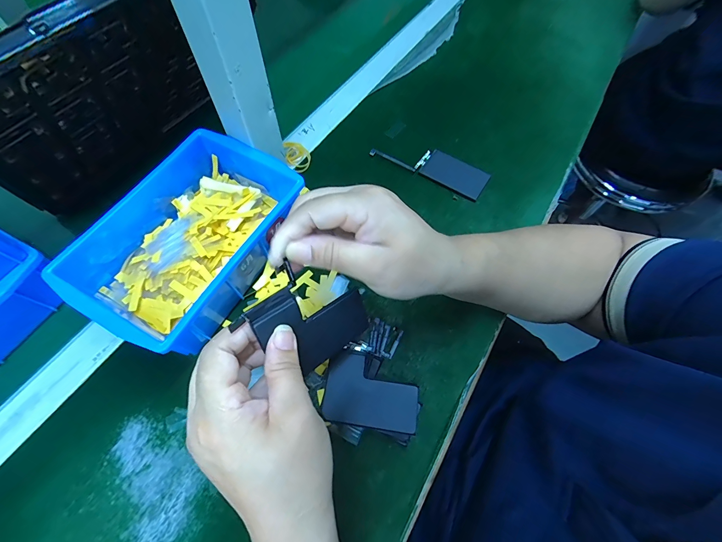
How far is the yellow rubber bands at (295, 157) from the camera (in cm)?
40.2
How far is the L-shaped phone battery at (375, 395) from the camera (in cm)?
26.0
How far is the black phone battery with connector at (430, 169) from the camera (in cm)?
39.9
